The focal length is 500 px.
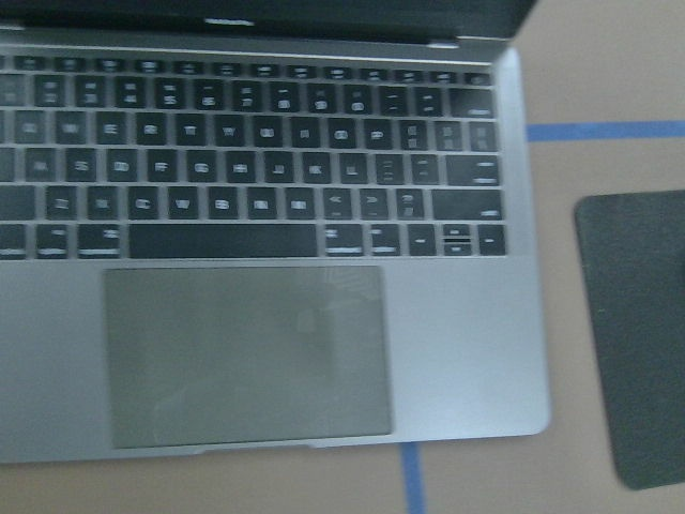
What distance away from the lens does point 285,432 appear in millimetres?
252

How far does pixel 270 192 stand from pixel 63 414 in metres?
0.149

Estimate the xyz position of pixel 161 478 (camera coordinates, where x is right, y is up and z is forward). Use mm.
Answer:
(-92, -111, 252)

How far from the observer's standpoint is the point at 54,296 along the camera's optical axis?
0.242 metres

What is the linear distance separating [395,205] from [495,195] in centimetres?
5.4

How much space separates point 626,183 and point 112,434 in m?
0.304

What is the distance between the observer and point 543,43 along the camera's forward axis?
28.1 cm

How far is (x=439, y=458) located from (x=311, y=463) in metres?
0.068

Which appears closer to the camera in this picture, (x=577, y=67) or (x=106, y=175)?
(x=106, y=175)

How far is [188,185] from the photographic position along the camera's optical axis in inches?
9.85

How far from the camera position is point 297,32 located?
10.22 inches

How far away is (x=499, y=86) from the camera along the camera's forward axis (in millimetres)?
270

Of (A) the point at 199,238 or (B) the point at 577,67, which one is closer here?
(A) the point at 199,238

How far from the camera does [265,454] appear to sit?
25.6 cm

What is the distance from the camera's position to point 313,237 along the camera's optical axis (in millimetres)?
255

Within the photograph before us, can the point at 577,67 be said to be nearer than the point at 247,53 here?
No

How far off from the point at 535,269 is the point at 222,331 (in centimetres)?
16.8

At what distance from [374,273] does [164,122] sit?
0.131m

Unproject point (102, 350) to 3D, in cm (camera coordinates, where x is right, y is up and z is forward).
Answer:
(-11.8, -4.5, 24.4)

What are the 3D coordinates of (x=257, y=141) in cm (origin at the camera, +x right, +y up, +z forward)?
(-4.4, 6.0, 25.5)

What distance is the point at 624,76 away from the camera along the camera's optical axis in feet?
0.930
